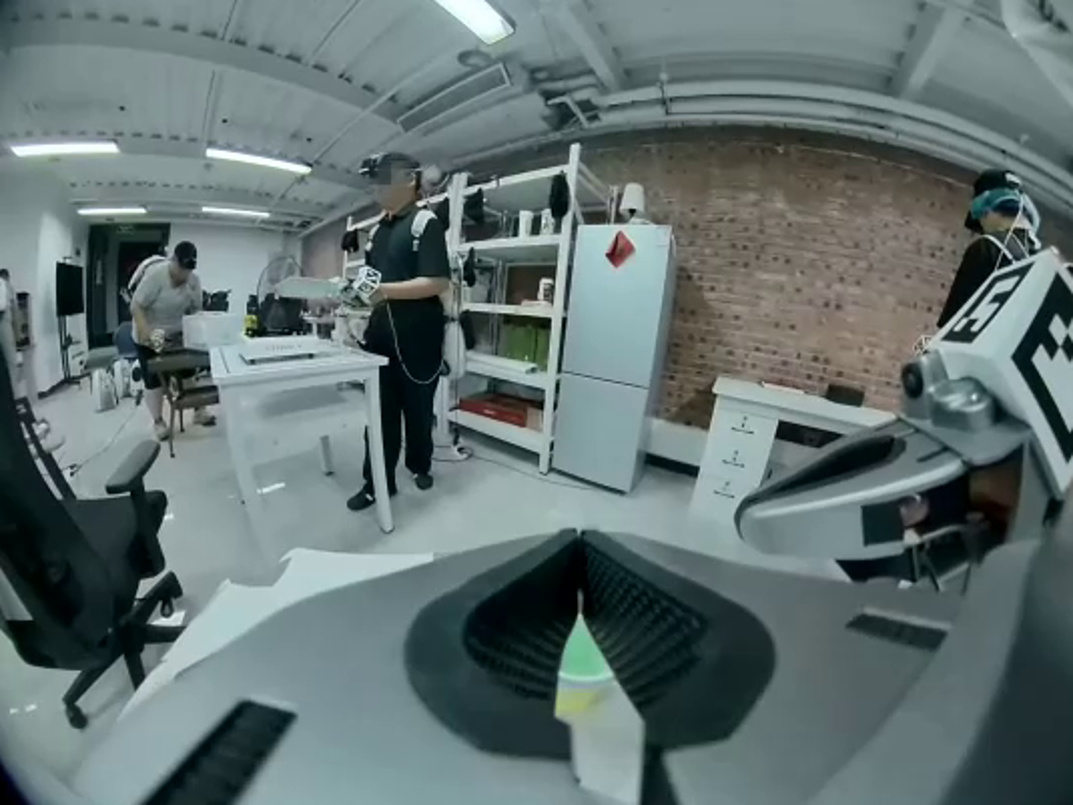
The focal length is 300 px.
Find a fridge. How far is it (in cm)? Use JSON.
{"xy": [622, 270], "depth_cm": 149.4}
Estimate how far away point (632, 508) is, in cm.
160.5
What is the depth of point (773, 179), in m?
1.534
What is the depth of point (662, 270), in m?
1.409
